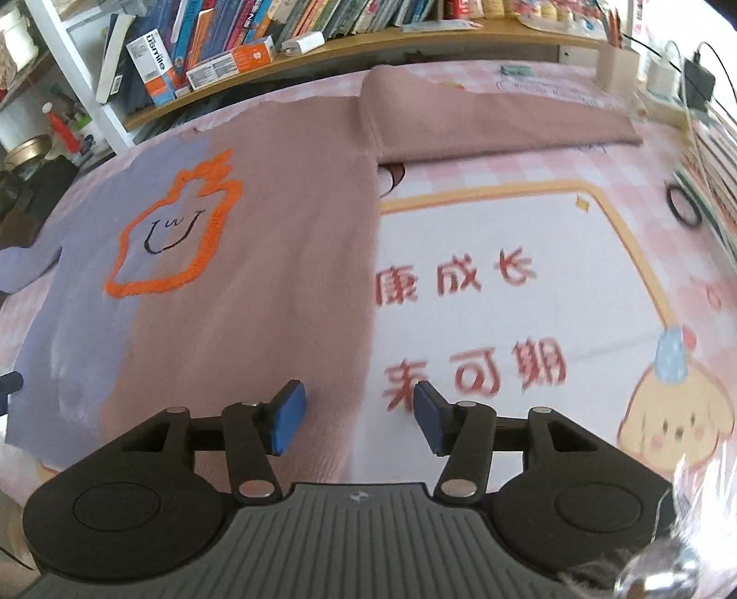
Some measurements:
What is the distance between the camera and pixel 137,342, in centimetres? Tell me briefly.
Answer: Estimated at 22.0 cm.
Find the bookshelf and give the pixel.
Answer: 368,44
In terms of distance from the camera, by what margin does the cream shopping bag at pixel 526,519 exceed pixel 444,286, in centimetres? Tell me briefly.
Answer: I can't spot any cream shopping bag.
